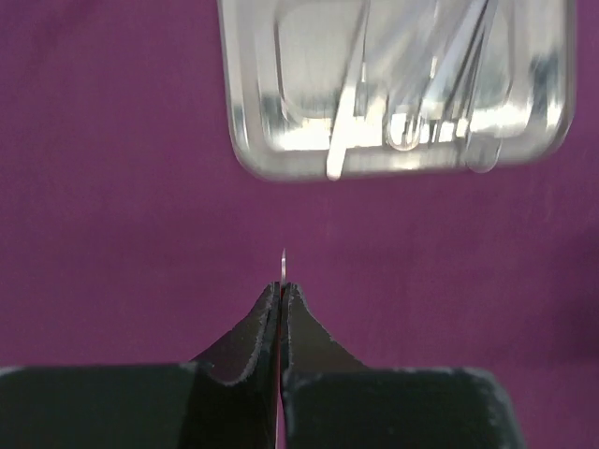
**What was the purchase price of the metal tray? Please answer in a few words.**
Cannot be determined from the photo.

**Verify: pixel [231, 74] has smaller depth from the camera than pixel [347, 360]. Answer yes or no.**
no

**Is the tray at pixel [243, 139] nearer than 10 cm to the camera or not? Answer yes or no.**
no

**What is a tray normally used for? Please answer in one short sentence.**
A tray is normally used for holding and carrying items.

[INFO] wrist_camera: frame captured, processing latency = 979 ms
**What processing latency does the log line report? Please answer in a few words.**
979 ms

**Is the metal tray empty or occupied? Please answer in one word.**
Occupied

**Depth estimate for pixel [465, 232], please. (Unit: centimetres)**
28.1 cm

